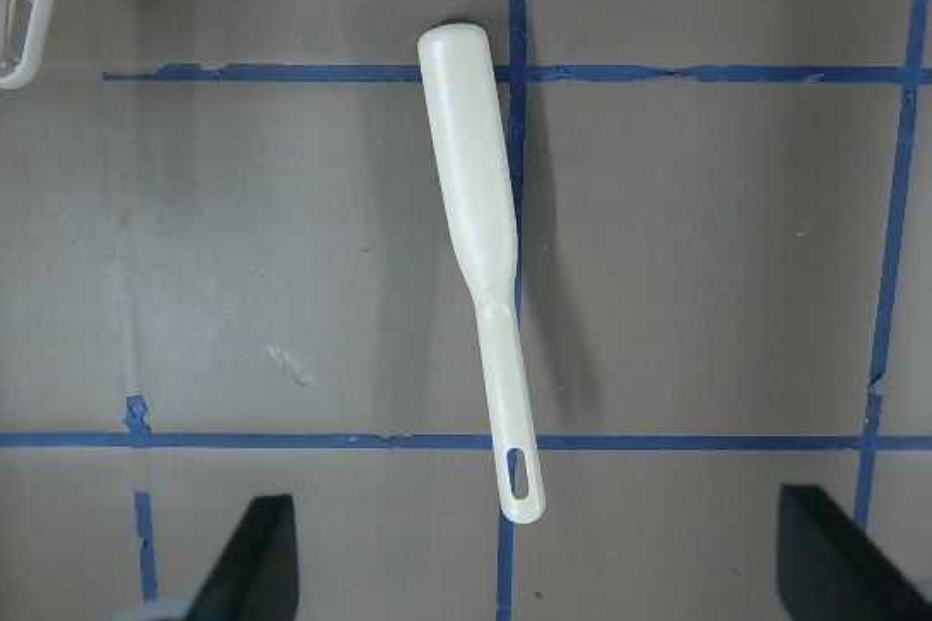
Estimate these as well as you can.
Prompt: How far should I advance the hand so its fingertips are level with the brush handle at x=455, y=55 in cm? No need to be exact. Just the number.
Response: 29

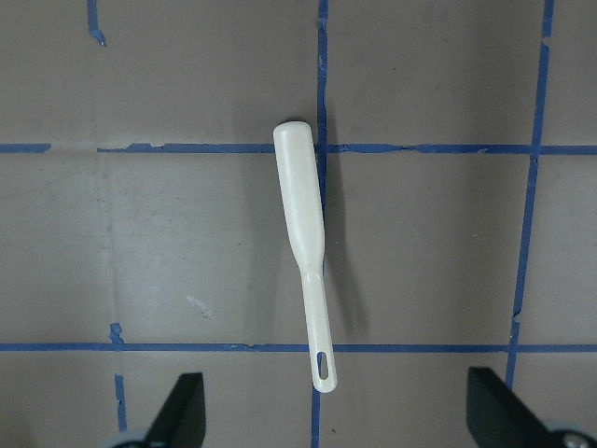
Prompt: How far should I advance the hand so its fingertips are level with the brush handle at x=293, y=140 in cm? No need to be exact. Just the number.
Response: 29

